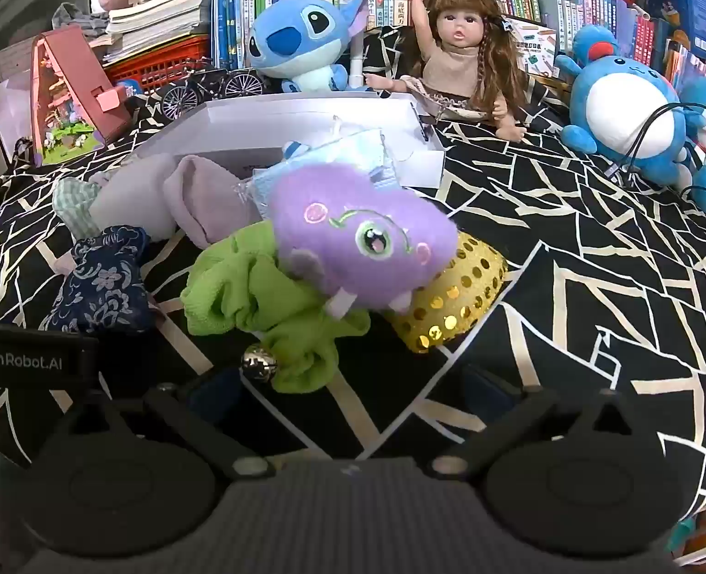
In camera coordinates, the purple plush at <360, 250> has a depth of 4.5 in.
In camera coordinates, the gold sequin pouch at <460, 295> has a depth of 5.8 in.
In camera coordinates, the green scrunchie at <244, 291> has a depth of 4.9 in.
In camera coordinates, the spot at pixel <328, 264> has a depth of 4.5 in.
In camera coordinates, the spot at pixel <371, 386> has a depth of 5.8 in.
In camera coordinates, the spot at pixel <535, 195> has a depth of 10.9 in.
